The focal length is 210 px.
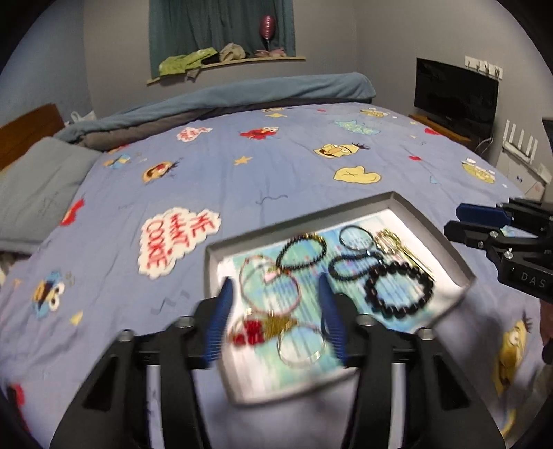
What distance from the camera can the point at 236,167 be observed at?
0.476 metres

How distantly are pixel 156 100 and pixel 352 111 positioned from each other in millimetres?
1829

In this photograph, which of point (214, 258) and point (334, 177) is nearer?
point (214, 258)

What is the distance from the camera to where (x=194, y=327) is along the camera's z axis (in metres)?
0.072

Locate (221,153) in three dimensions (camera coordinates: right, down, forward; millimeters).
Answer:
(-153, -205, 547)

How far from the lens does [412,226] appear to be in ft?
0.891

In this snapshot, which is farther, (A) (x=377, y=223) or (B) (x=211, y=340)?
(A) (x=377, y=223)

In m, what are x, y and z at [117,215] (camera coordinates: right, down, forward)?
(-0.352, -0.028, 0.374)

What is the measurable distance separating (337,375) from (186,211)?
0.348 m

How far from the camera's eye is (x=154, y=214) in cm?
36.8

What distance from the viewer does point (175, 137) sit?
2.315ft

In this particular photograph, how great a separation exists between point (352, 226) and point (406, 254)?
0.090 meters

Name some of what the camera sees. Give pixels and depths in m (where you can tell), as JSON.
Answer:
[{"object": "dark red bead bracelet", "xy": [301, 249]}, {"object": "grey tray", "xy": [432, 230], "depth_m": 0.237}, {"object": "blue cartoon-print bedspread", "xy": [242, 180], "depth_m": 0.430}, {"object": "red-and-gold charm", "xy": [262, 326], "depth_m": 0.204}, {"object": "silver ring", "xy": [354, 236]}, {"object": "gold chain", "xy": [390, 238]}]

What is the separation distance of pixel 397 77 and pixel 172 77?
2.073 m

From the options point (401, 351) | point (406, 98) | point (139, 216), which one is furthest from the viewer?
point (406, 98)

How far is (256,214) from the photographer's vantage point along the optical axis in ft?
1.121

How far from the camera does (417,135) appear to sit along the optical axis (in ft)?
1.968

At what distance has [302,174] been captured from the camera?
1.383 feet
